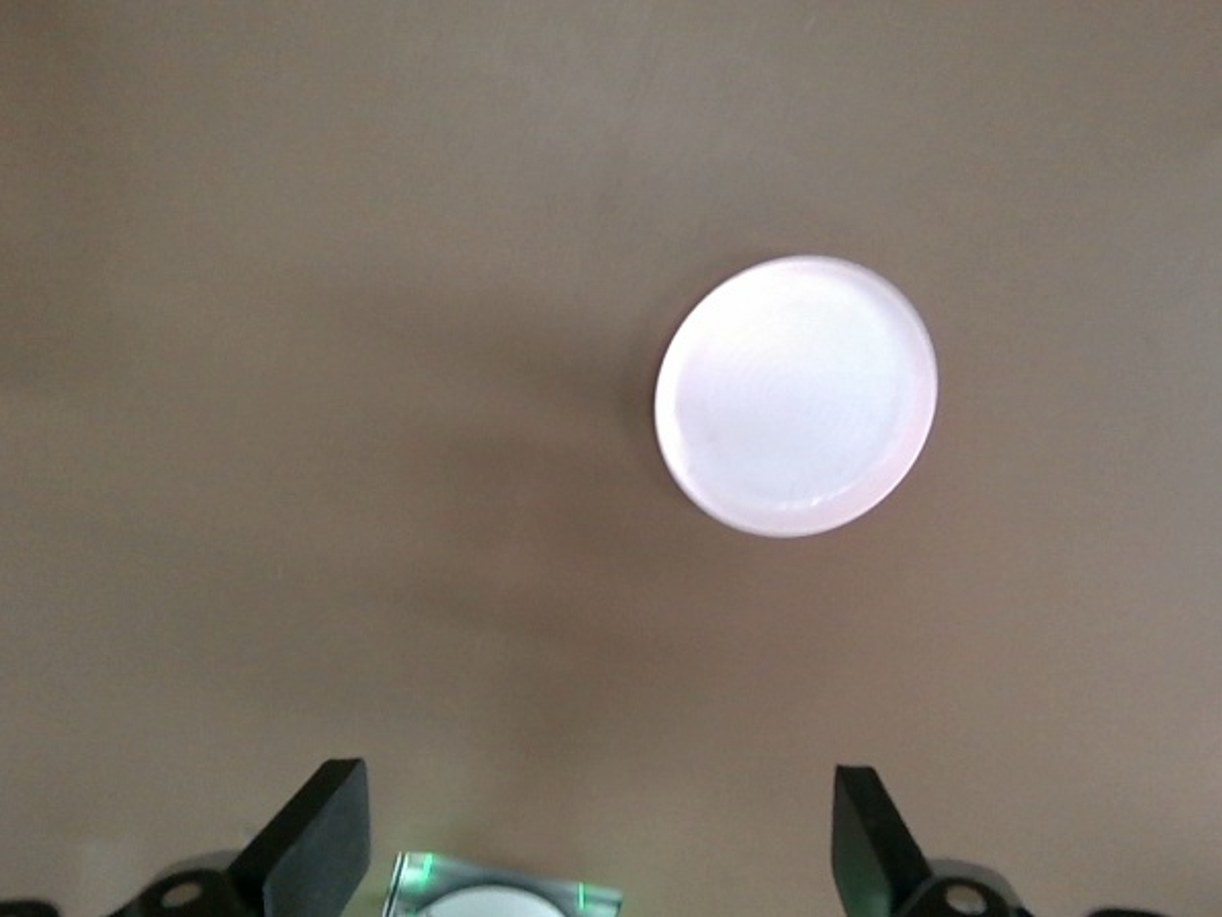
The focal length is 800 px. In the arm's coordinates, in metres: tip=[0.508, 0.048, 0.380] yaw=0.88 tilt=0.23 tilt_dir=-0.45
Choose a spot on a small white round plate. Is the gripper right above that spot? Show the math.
Small white round plate: pixel (799, 373)
Spot straight below the gripper: (604, 392)
Gap right in the image ≈ 0.130 m
Gap up in the image ≈ 0.011 m
Image right, in the arm's axes = (cos(yaw), sin(yaw)) = (cos(0.88), sin(0.88)) = (0.637, 0.771)
Image up, in the arm's axes = (-sin(yaw), cos(yaw)) = (-0.771, 0.637)
Move = gap right * image right + gap up * image up = 0.130 * (0.637, 0.771) + 0.011 * (-0.771, 0.637) = (0.074, 0.107) m
Goal = tip + move = (0.508, 0.048) + (0.074, 0.107) = (0.582, 0.155) m
Distance to move = sqrt(0.074^2 + 0.107^2) = 0.130 m
Lined up (within 0.02 m)? 0.130 >= 0.02, so no
